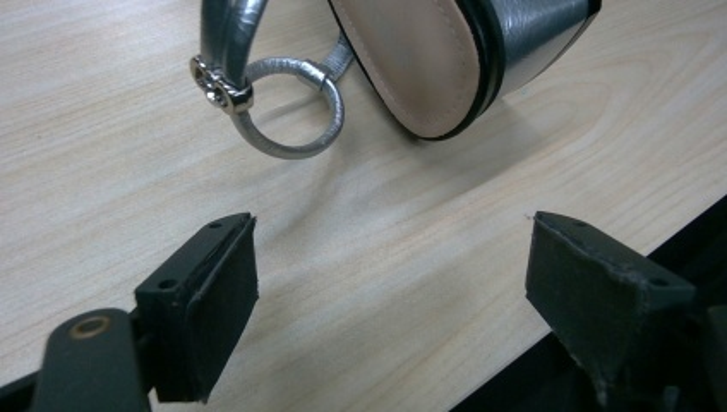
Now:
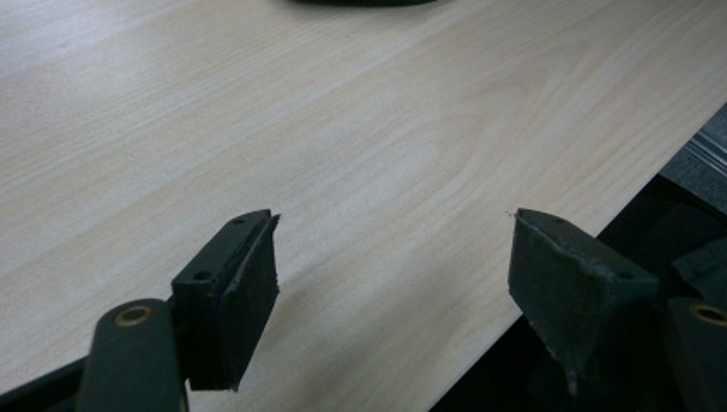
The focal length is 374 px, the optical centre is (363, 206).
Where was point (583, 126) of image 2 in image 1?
[706, 105]
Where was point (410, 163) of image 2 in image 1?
[547, 117]
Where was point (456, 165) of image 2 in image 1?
[588, 124]
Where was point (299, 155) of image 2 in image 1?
hidden
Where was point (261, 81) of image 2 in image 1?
hidden
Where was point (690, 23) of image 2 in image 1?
out of view
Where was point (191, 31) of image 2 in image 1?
out of view
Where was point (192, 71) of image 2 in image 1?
hidden
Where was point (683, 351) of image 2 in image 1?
on the gripper
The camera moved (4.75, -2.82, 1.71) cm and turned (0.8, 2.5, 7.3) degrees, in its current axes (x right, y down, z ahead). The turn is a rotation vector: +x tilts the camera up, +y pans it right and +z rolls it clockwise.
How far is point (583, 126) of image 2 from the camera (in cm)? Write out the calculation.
In image 1: (706, 105)
Lens distortion: small
With the camera's turn undone = (706, 105) rotated by (-0.8, -2.5, -7.3) degrees = (661, 74)
Disparity in x = 661 - 583 = 78 px
Pixels from centre = 661 - 363 = 298 px
Depth = (focal length * move right - pixels from centre * move ahead) / disparity = (374 * 4.75 - 298 * 1.71) / 78 = (1776.5 - 509.58) / 78 = 1266.92 / 78 = 16.2 cm
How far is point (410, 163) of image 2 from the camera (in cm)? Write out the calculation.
In image 1: (547, 117)
Lens distortion: small
With the camera's turn undone = (547, 117) rotated by (-0.8, -2.5, -7.3) degrees = (515, 103)
Disparity in x = 515 - 410 = 105 px
Pixels from centre = 515 - 363 = 152 px
Depth = (focal length * move right - pixels from centre * move ahead) / disparity = (374 * 4.75 - 152 * 1.71) / 105 = (1776.5 - 259.92) / 105 = 1516.58 / 105 = 14.4 cm
